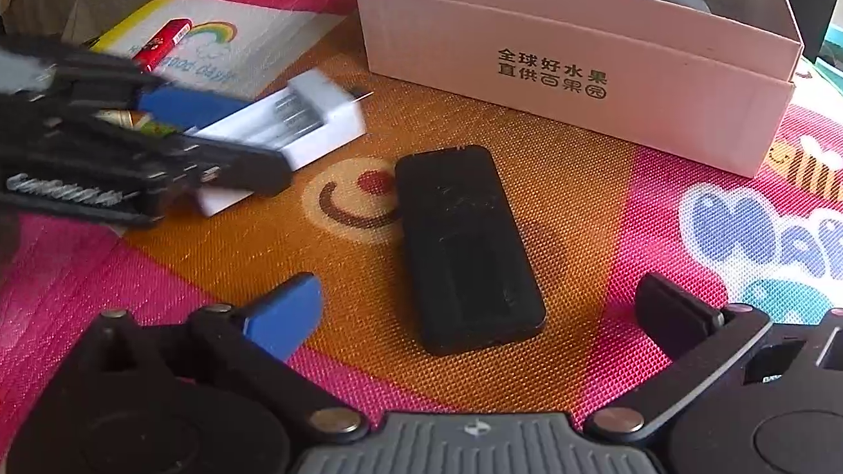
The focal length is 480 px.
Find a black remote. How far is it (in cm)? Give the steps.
Pixel: (468, 247)
Edge pixels: (404, 259), (521, 238)
Apparent size = sqrt((521 - 404)^2 + (259 - 238)^2) = 119 px
True size ≈ 4.0 cm
Distance = focal length * true size / apparent size = 480 * 4.0 / 119 = 16.1 cm
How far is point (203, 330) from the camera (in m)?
0.076
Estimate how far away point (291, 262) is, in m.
0.162
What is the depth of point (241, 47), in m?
0.280
